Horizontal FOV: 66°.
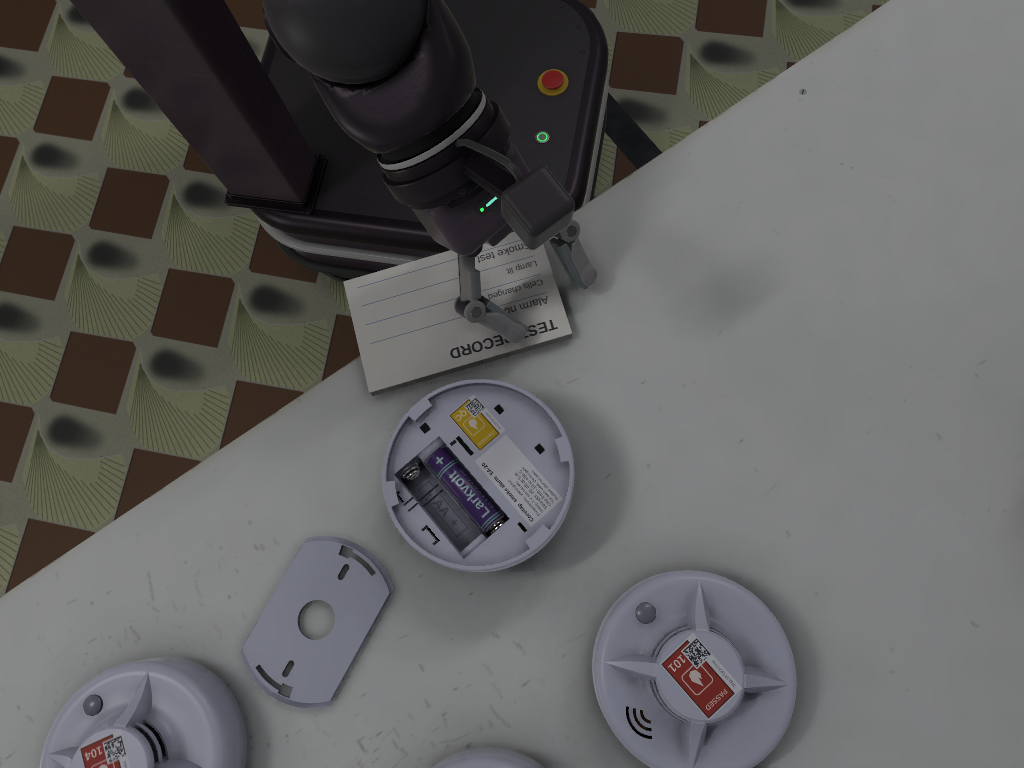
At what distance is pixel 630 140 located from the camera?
4.838 ft

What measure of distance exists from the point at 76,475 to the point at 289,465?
111.7cm

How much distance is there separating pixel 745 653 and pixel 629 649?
2.26 inches

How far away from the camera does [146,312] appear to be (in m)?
1.46

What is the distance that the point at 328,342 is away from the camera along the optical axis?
55.52 inches

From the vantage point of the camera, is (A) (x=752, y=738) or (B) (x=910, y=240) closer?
(A) (x=752, y=738)

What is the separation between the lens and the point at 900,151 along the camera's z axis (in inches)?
19.38

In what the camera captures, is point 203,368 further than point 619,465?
Yes

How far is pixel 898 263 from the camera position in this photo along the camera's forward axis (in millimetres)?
472

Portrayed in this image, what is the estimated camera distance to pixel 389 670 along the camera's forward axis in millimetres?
430

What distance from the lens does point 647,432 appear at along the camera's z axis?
45.5 centimetres

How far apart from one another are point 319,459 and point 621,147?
1164 millimetres

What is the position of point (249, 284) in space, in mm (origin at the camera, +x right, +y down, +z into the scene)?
(-490, -186, 1457)

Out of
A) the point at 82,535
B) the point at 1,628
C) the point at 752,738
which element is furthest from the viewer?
the point at 82,535

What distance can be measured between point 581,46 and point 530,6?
0.11m

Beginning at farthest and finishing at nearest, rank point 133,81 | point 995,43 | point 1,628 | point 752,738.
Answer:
point 133,81 → point 995,43 → point 1,628 → point 752,738

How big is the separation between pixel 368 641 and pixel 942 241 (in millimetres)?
413

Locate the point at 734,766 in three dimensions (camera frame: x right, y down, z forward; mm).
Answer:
(108, 185, 377)

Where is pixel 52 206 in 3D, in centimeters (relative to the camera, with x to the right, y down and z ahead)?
(-90.7, -35.0, 154.1)

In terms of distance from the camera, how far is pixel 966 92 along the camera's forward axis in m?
0.50

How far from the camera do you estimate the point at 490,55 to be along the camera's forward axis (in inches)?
48.50

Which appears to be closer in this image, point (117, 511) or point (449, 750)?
point (449, 750)

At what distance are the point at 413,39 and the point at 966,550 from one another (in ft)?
1.27
